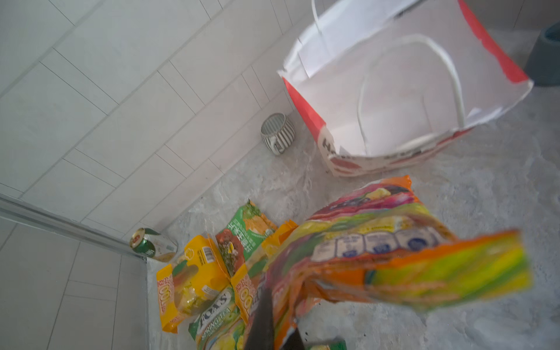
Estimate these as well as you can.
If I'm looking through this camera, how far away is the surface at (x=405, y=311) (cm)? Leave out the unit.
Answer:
29.5
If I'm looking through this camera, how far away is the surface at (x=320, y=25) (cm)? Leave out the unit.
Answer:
30.0
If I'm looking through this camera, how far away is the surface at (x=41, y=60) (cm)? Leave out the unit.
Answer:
39.1
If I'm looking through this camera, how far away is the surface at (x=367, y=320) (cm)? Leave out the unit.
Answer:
31.0
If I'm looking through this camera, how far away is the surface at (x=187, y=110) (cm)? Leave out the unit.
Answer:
56.0
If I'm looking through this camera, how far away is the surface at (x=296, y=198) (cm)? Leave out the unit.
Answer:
49.3
